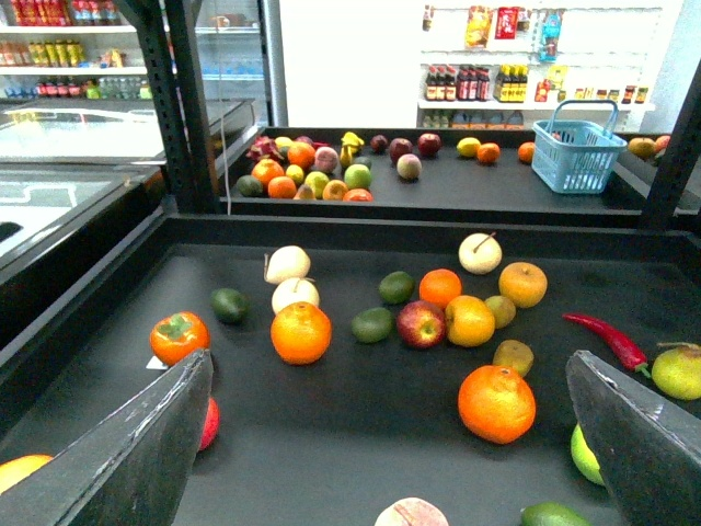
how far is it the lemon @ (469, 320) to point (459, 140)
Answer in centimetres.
Somewhere around 120.0 cm.

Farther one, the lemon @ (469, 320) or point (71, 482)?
The lemon @ (469, 320), it's more distant.

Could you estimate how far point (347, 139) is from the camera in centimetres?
The depth is 167.5 cm.

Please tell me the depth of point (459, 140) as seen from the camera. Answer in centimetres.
The camera is 172.7 cm from point (459, 140).

